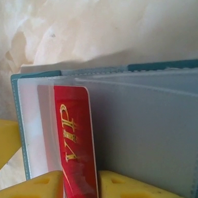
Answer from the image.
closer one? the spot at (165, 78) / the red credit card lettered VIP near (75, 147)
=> spot at (165, 78)
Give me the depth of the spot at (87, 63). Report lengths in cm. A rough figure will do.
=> 10
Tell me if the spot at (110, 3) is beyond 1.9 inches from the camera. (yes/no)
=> yes
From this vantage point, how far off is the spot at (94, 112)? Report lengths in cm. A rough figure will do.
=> 9
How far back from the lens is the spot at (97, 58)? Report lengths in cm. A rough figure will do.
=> 10
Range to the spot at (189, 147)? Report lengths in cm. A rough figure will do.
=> 6
